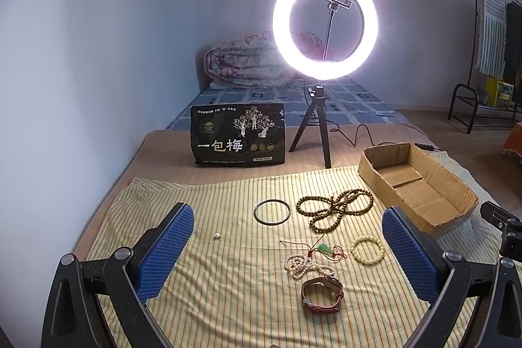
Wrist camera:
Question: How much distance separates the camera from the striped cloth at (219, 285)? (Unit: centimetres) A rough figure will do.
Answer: 28

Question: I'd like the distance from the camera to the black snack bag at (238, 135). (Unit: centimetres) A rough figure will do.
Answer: 55

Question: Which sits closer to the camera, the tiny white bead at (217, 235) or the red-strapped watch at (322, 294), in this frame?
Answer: red-strapped watch

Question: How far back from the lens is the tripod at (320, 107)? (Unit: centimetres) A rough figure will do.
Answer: 55

